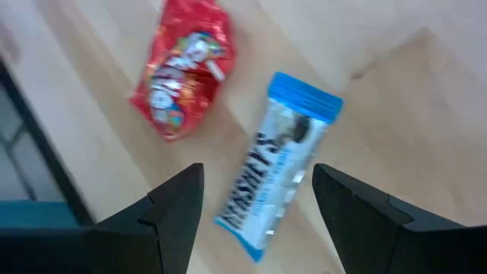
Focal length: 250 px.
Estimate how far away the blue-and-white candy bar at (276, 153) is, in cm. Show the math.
Physical size ~ 8.5 cm
Endpoints: (235, 237), (310, 85)
Size in pixels = sqrt((310 - 235)**2 + (237 - 85)**2) = 169 px
Distance = focal length * physical size / size in pixels = 250 * 8.5 / 169 = 12.6 cm
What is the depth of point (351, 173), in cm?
11.4
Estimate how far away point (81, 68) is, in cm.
17.8
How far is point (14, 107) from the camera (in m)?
0.215
